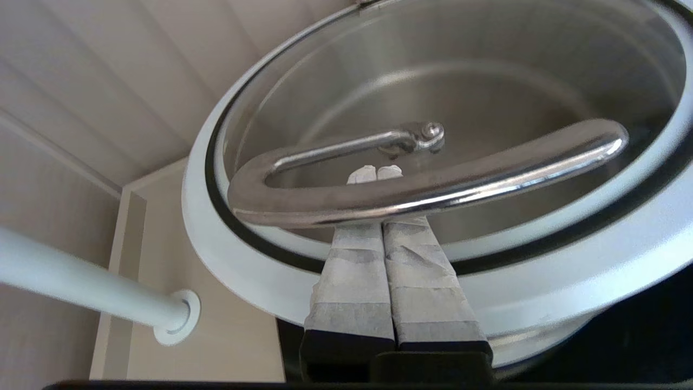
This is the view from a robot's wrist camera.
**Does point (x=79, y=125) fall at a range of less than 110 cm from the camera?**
Yep.

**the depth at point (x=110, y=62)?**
39.9 cm.

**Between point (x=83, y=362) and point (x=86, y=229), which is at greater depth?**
Point (x=86, y=229).

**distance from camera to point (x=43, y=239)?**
40.1 cm.

